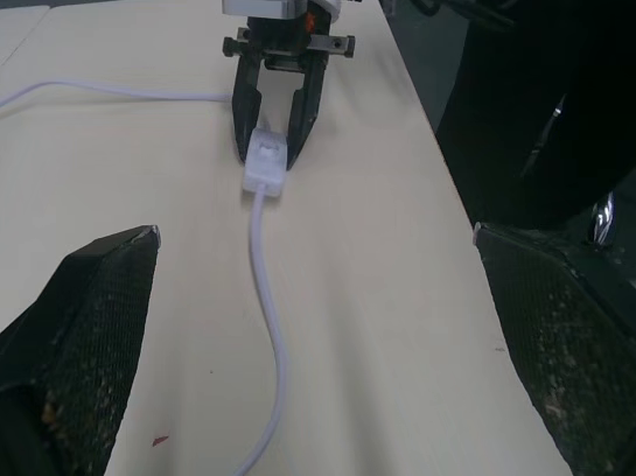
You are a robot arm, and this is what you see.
(1) Edge to edge, how wide is the switch?
Solution: about 0.025 m
(2) How far does the switch lie from the point of view of this shot?
Solution: about 0.286 m
